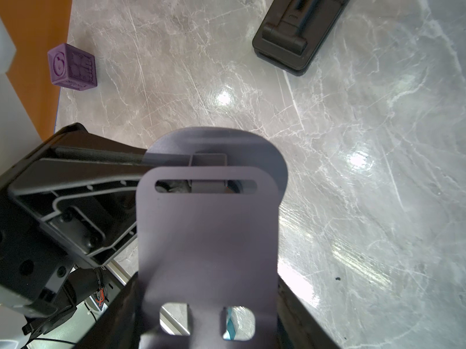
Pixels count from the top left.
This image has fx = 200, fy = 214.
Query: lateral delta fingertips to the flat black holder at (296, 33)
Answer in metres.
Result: 0.092 to the right
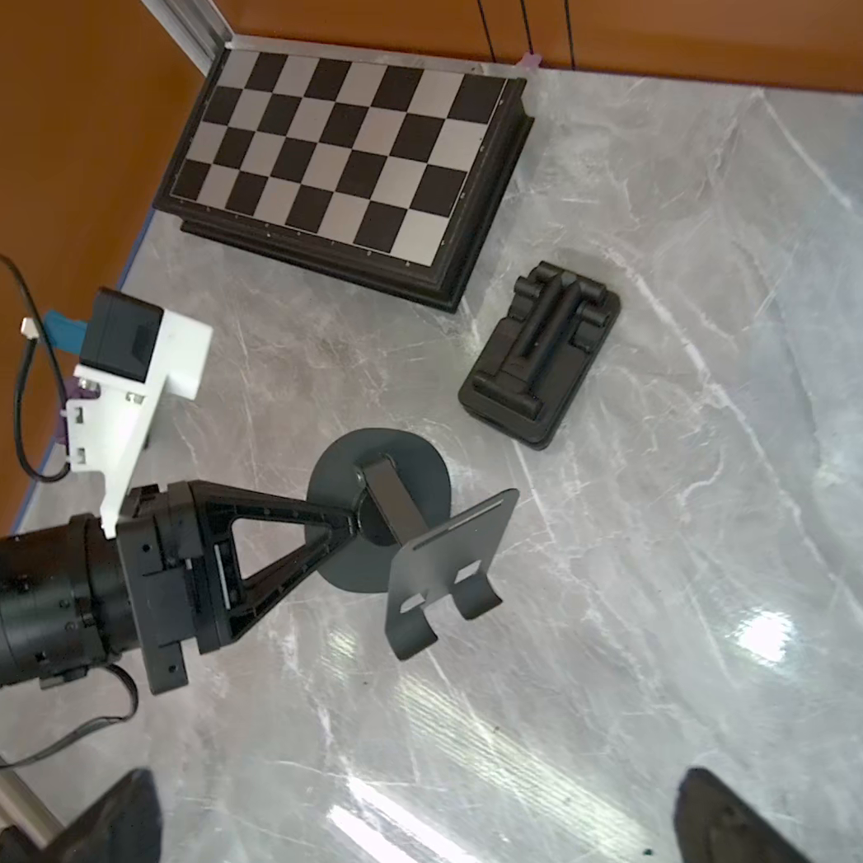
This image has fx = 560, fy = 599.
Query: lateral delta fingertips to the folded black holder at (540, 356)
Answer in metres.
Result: 0.078 to the right
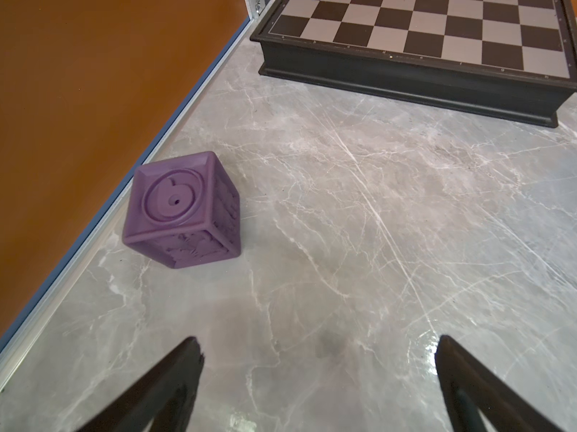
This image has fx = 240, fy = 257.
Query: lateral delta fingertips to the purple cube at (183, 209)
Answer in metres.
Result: 0.085 to the left
